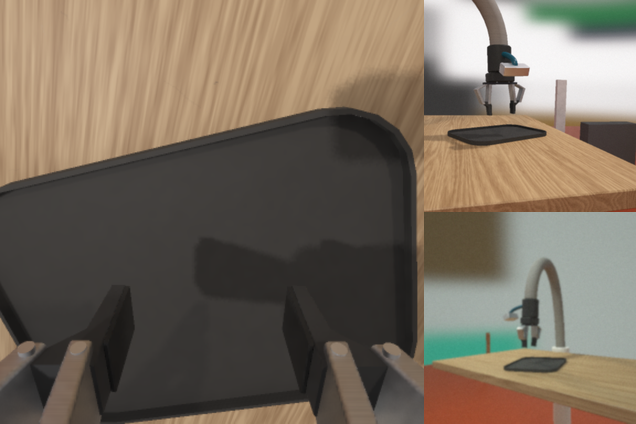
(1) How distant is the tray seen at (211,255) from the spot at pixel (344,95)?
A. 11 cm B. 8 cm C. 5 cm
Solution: A
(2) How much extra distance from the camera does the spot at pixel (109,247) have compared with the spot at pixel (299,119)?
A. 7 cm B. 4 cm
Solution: B
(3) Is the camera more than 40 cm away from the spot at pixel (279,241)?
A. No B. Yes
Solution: A
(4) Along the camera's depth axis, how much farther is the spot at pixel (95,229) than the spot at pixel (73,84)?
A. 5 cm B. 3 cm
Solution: B
